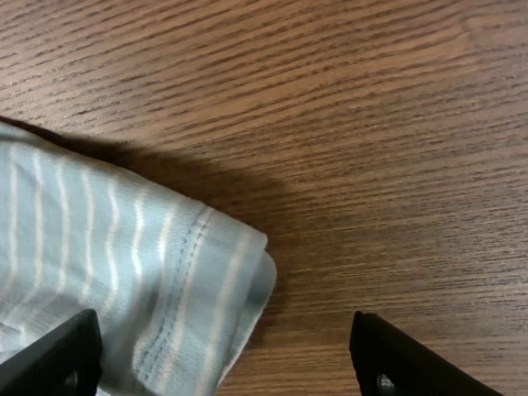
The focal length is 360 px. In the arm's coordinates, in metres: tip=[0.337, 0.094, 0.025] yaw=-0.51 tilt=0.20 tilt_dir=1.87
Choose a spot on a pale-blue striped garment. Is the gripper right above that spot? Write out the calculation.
Pale-blue striped garment: pixel (35, 235)
Spot straight below the gripper: (238, 307)
Error right in the image ~ -0.075 m
Error up in the image ~ 0.011 m
Image right, in the arm's axes = (cos(yaw), sin(yaw)) = (cos(-0.51), sin(-0.51)) = (0.873, -0.488)
Image up, in the arm's axes = (-sin(yaw), cos(yaw)) = (0.488, 0.873)
Move = error right * image right + error up * image up = -0.075 * (0.873, -0.488) + 0.011 * (0.488, 0.873) = (-0.060, 0.046) m
Goal = tip + move = (0.337, 0.094) + (-0.060, 0.046) = (0.277, 0.140) m
Distance to move = sqrt((-0.060)**2 + 0.046**2) = 0.076 m
Lined up (within 0.02 m)? 0.076 >= 0.02, so no
